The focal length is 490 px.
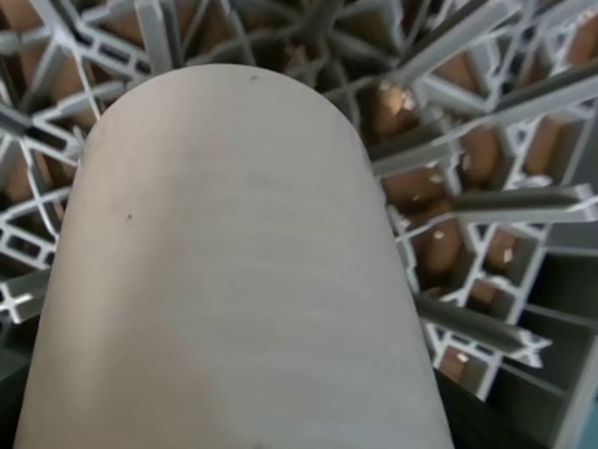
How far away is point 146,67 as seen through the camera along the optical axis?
0.226 meters

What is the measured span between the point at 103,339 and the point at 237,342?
1.9 centimetres

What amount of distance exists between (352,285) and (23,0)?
236 mm

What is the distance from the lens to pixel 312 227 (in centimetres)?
7.7

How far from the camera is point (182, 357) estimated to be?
6.3cm

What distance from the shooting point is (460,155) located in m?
0.263

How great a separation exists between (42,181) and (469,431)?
0.210m

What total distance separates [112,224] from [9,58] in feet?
0.644

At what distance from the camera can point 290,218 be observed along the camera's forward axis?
0.076m

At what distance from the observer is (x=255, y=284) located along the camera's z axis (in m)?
0.069

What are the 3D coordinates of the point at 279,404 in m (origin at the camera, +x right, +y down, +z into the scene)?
(-0.003, 0.023, 0.061)

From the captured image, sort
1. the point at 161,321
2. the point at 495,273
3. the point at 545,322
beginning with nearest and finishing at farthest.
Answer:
the point at 161,321, the point at 545,322, the point at 495,273

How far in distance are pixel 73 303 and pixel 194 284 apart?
0.021 m

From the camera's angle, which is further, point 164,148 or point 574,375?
point 574,375

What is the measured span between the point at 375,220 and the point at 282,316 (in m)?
0.031

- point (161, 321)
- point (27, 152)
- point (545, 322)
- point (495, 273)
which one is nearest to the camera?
point (161, 321)

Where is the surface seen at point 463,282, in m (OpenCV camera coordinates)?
(0.081, 0.029, 0.257)

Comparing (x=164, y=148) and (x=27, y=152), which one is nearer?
(x=164, y=148)

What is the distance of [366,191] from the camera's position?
0.310 feet

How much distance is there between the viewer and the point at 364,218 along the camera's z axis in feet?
0.287

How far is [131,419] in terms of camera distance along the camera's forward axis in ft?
0.193

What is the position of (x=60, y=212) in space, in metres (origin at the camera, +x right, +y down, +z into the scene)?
(-0.116, -0.006, 0.221)
